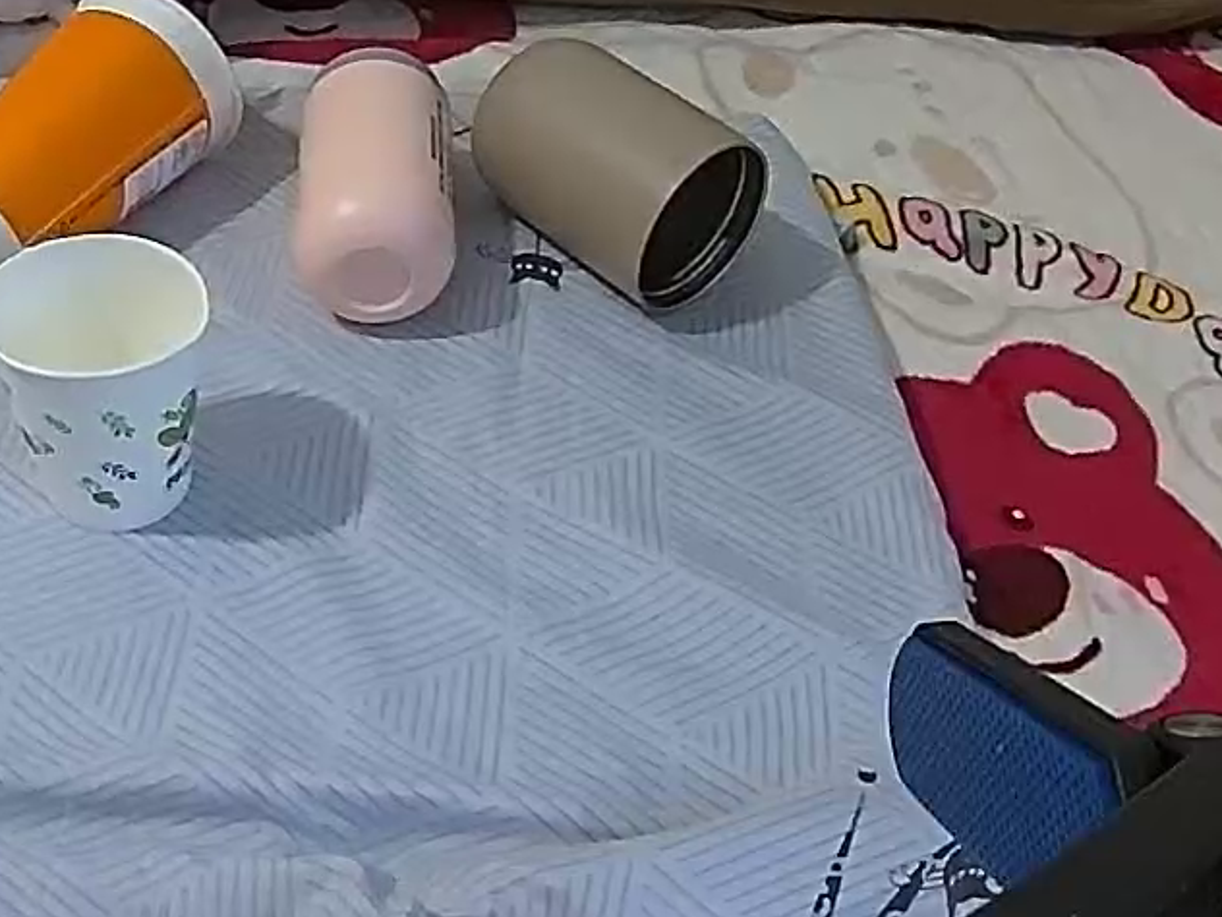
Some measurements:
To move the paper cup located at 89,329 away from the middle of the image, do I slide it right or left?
left
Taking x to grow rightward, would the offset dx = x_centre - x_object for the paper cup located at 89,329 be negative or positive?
positive
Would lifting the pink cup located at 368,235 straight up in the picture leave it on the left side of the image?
yes
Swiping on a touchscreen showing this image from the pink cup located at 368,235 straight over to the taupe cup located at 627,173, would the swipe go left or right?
right
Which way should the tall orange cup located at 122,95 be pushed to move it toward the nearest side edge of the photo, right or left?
left
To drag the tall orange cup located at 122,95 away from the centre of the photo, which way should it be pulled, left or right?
left
